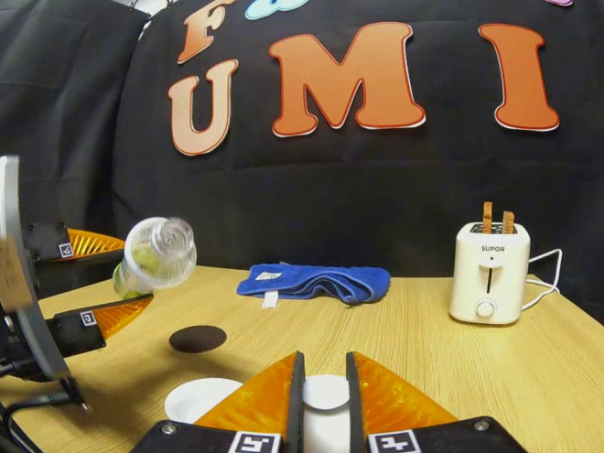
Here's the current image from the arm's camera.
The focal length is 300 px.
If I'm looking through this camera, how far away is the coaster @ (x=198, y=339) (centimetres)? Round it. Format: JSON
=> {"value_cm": 40}
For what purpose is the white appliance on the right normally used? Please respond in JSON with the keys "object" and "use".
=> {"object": "toaster", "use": "toasting slices of bread"}
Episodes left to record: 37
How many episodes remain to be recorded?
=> 37 episodes
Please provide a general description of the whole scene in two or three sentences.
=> A white toaster with two brown slices sticking out, a folded blue cloth and two round flat discs, one dark and one white, rest on a light wood-grained table. On the left, a gripper with orange fingers holds a clear container with something green inside, while a second pair of orange fingers is at the bottom around a white object. Large letters are attached to the black cloth behind the table.
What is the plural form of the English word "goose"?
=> Geese
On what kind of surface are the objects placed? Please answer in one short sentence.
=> The objects are placed on a light-coloured table with a wood-grain surface.
